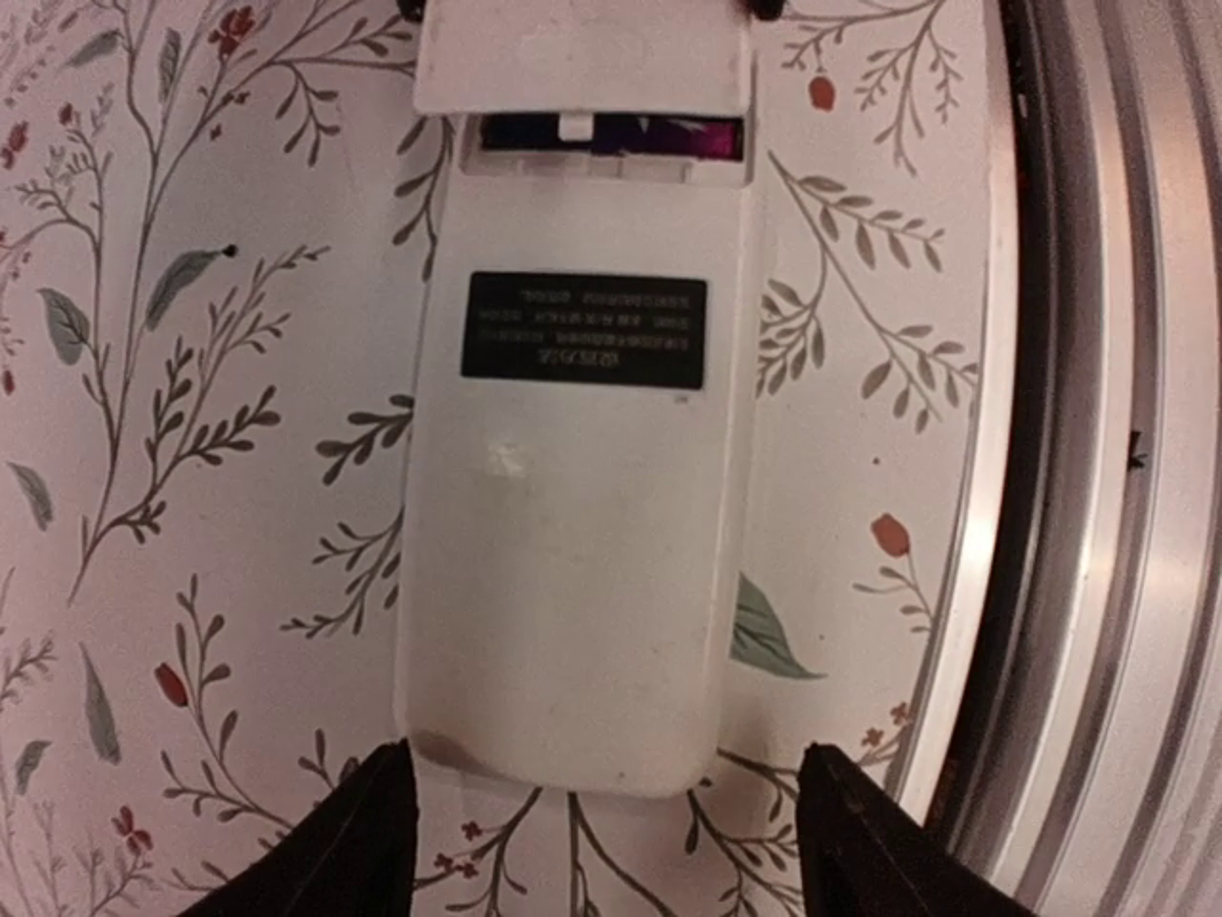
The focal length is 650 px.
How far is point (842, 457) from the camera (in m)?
0.11
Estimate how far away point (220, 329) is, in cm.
12.2
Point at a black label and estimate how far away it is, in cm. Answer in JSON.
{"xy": [600, 329], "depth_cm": 9.7}
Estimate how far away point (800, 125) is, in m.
0.11
